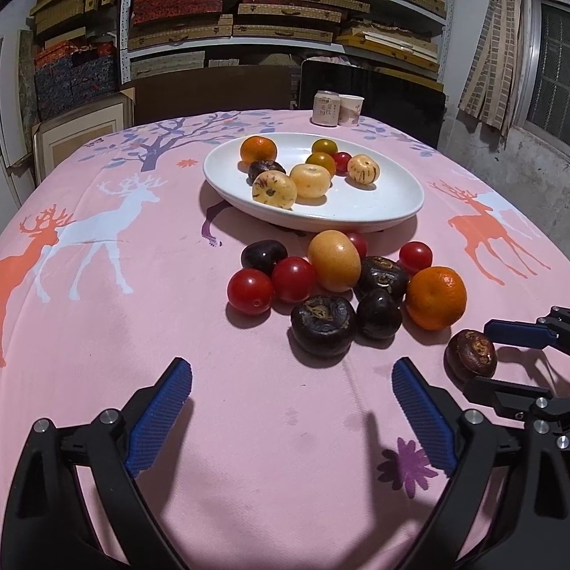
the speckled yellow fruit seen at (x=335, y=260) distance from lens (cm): 17.6
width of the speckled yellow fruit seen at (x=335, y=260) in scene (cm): 3.2
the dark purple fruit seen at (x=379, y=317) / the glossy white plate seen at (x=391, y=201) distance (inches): 7.7
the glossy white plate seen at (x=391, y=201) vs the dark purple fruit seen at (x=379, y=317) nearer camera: dark purple fruit
